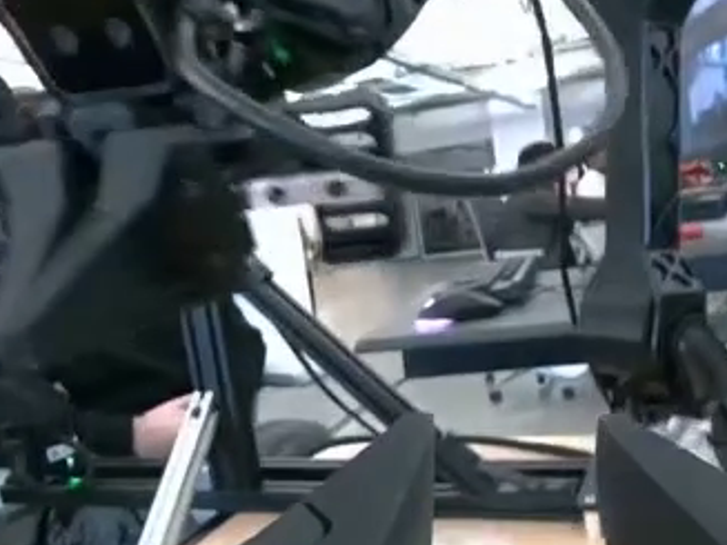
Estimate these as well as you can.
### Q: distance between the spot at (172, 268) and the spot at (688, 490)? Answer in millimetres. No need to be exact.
Approx. 192 mm.

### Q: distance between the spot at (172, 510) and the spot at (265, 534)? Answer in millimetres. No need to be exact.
Approx. 536 mm.

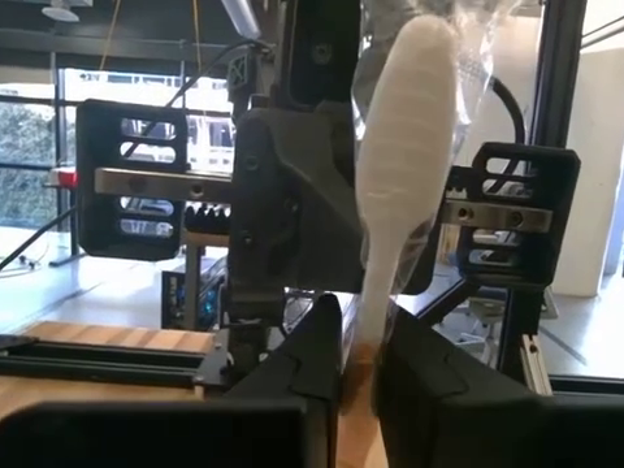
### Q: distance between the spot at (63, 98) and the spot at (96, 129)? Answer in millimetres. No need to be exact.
Approx. 4881 mm.

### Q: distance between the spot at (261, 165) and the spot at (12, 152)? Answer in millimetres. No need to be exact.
Approx. 5221 mm.

